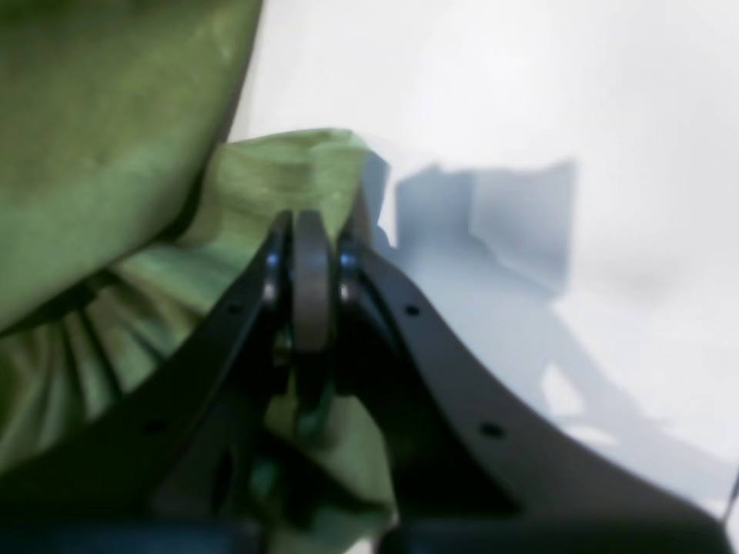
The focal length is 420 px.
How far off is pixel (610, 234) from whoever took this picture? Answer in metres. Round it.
Roughly 0.11 metres from the viewpoint.
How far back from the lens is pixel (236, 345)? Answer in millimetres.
About 71 millimetres from the camera.
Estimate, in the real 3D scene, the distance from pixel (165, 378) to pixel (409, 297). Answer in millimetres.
48 millimetres or so.
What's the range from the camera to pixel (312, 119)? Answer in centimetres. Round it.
Looks like 11 centimetres.
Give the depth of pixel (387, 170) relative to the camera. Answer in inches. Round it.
Close to 4 inches.
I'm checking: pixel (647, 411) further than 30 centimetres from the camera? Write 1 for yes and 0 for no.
0
